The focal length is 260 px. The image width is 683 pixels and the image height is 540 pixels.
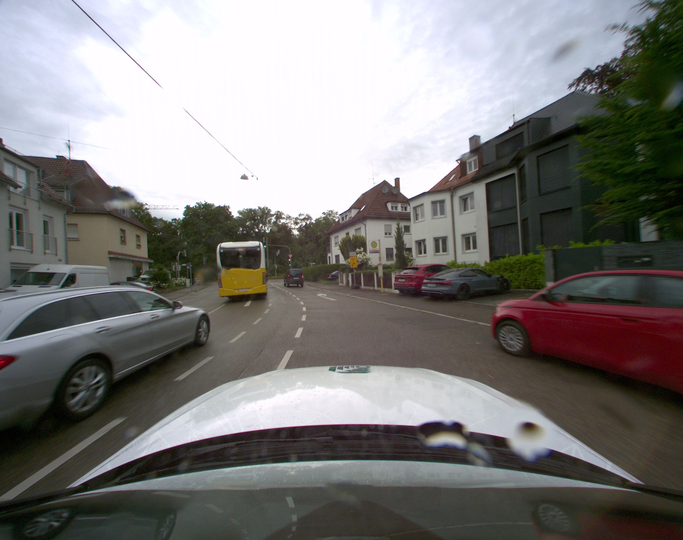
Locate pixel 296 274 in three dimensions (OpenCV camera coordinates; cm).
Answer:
(-491, 57, 2518)

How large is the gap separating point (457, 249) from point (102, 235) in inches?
1251

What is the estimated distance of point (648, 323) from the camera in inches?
116

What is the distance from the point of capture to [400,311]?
9.48m

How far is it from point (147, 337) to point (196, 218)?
70.5m

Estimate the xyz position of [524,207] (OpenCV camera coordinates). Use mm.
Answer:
(10596, -3592, 15227)

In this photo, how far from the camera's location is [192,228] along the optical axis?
193ft

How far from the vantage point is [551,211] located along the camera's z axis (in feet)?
43.9

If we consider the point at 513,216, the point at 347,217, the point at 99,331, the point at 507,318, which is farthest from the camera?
the point at 347,217

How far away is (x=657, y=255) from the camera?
5.71 m

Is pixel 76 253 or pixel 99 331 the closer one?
pixel 99 331

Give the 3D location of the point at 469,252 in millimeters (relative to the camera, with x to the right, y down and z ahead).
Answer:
(9593, -1195, 19900)

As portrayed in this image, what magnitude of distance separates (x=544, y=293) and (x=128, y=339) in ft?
20.0

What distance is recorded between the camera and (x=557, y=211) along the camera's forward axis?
43.3ft

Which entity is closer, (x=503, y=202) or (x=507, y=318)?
(x=507, y=318)

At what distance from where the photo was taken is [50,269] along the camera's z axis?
46.8 feet

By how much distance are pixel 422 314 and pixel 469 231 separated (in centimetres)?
1399

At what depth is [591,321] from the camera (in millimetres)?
3435

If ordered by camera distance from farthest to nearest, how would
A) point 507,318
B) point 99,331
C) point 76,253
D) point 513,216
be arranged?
point 76,253 > point 513,216 > point 507,318 > point 99,331

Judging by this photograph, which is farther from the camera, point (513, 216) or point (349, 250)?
point (349, 250)

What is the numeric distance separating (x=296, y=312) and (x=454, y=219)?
16583 millimetres

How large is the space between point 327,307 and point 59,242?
799 inches

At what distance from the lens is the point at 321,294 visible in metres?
17.2
